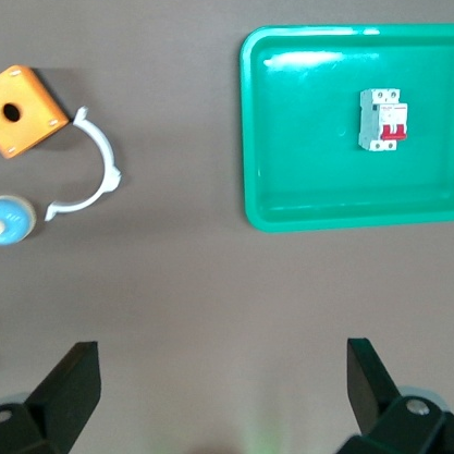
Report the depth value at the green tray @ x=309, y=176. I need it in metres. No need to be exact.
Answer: About 0.59 metres
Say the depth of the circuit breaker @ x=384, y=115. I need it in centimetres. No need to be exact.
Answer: About 51 centimetres
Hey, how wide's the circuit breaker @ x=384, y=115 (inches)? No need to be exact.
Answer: About 2 inches
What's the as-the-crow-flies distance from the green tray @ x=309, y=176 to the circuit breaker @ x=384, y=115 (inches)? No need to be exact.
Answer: About 5 inches
